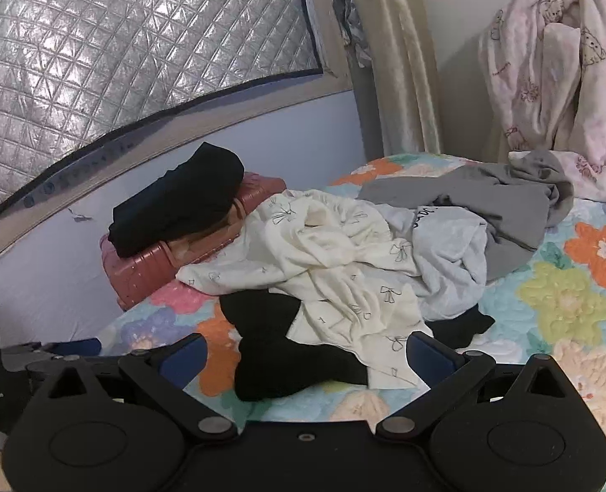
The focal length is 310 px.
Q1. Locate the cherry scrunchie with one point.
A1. There isn't a cherry scrunchie in this view.

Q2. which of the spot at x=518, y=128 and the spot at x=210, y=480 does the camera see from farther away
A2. the spot at x=518, y=128

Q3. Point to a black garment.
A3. x=277, y=346

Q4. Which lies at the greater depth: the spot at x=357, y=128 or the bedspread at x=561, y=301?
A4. the spot at x=357, y=128

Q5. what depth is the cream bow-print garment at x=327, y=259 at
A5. approximately 13.5 inches

